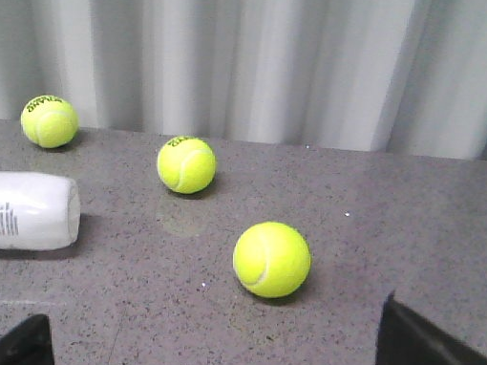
If the hand keeps moving straight where it points, how far until the fingertips are level with the tennis ball located at (272, 258)?
[A] 0.161 meters
[B] 0.104 meters
[C] 0.067 meters
[D] 0.249 meters
-> D
The tennis ball located at (272, 258), left or right of the fingertips, and how much?
[A] 0.049 meters right
[B] 0.049 meters left
-> A
